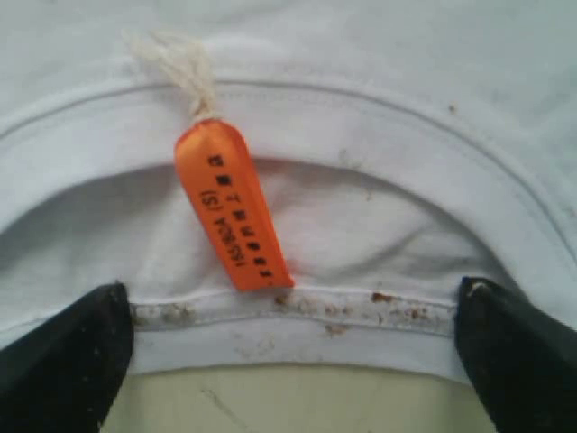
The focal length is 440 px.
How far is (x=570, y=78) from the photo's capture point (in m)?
0.104

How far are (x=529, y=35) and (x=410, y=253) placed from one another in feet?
0.191

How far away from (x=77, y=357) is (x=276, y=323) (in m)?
0.052

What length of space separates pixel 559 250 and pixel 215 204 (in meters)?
0.089

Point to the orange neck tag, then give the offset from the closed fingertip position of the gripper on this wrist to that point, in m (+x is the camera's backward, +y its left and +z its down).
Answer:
(233,207), offset (0.022, 0.013, -0.030)

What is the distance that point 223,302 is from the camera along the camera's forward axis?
0.122 m

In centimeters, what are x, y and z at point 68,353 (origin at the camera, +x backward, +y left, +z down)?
(-9.0, 4.4, 3.2)

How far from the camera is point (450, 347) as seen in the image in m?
0.130

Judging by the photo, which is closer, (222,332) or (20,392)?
(20,392)

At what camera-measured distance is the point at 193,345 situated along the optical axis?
0.424 feet

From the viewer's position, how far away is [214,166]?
3.62 inches

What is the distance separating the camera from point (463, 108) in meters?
0.106

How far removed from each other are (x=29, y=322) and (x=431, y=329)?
0.372 ft

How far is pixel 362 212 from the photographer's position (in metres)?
0.113

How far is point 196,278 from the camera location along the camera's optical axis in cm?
12.0

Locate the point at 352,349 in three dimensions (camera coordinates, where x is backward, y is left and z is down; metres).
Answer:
(-0.130, -0.019, 0.045)

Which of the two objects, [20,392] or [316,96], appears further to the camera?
[316,96]
